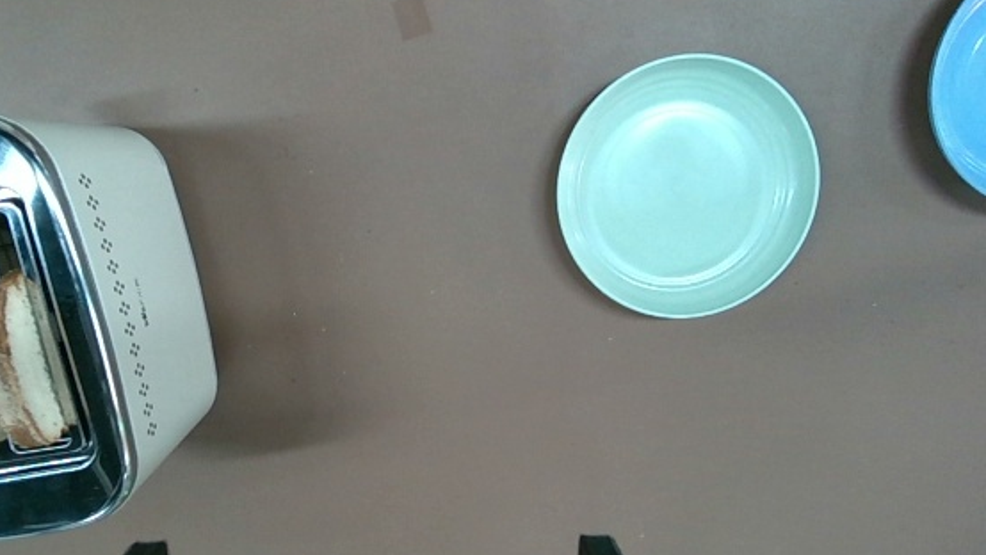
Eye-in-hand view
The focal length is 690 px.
Operator: Any idea how wide the plate seen at (691, 162) is? Reply in plain English.
Robot: About 19.8 centimetres.
Operator: Depth estimate for the plate seen at (691, 162), please. Reply in plain English.
Robot: Maybe 53.3 centimetres.
